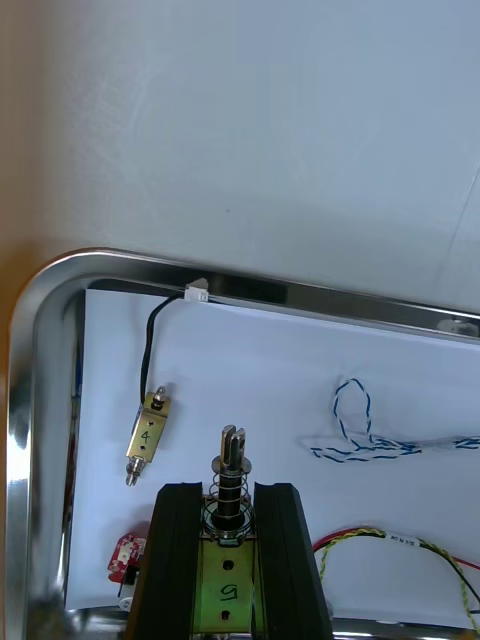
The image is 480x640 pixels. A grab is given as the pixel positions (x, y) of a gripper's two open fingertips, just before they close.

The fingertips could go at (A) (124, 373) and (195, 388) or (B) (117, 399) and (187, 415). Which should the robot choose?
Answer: B

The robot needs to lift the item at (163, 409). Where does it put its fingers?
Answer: [[112, 411], [187, 422]]

